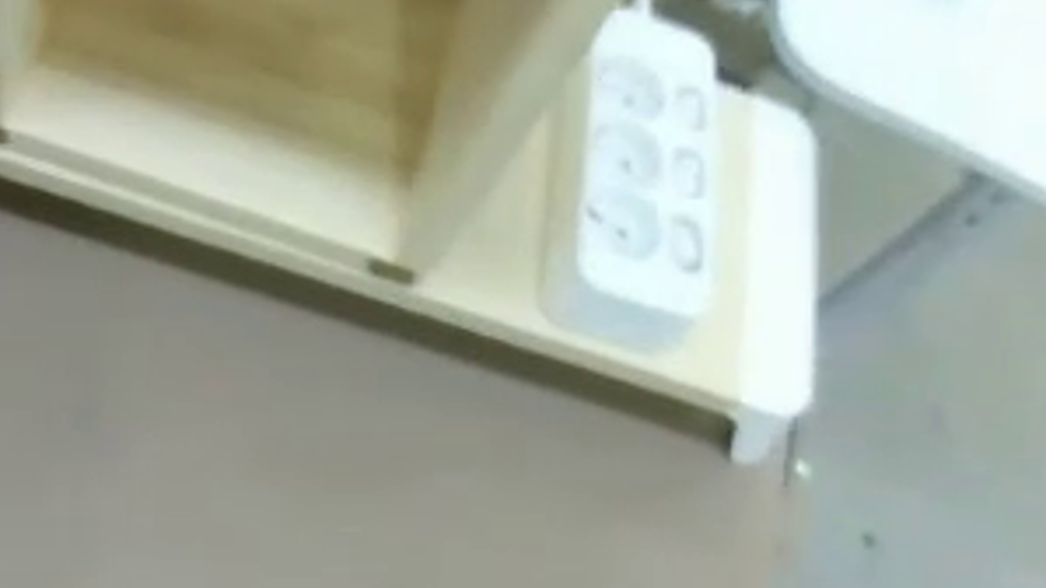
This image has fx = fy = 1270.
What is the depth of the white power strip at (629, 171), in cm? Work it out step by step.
Actual span: about 7.9 cm
Edges: (553, 167), (713, 177)
Span in the image = sqrt((713 - 553)^2 + (177 - 167)^2) = 160 px
Distance from the camera = focal length * actual span / span in the image = 1270 * 7.9 / 160 = 62.7 cm
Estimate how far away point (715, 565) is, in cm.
61.2
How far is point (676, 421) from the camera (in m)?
0.641
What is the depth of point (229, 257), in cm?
60.5
